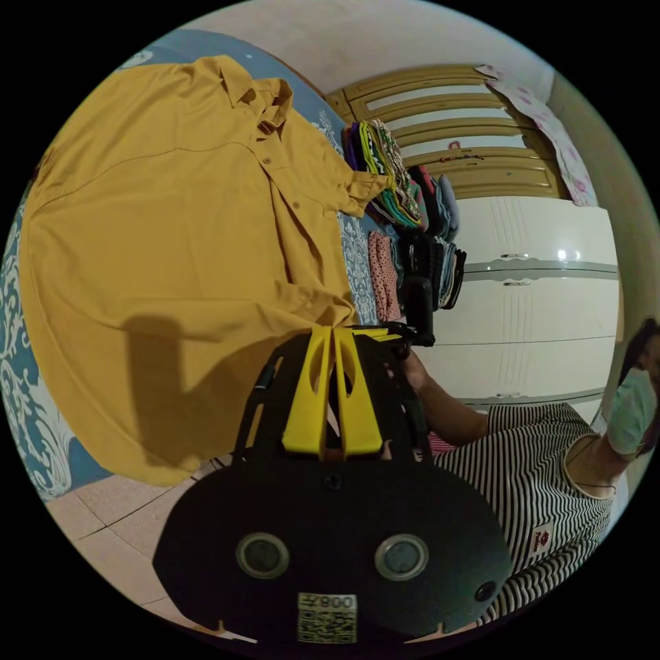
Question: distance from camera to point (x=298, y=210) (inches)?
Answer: It's 13.4 in away.

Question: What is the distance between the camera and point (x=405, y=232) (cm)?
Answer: Close to 109.2 cm.

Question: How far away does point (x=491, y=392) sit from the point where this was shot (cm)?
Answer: I'd estimate 145.8 cm.

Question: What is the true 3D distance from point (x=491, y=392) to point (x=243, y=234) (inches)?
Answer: The distance is about 86.0 in.

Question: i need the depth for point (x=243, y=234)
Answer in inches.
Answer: 10.1 in.

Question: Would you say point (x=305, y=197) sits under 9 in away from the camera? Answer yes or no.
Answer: No.

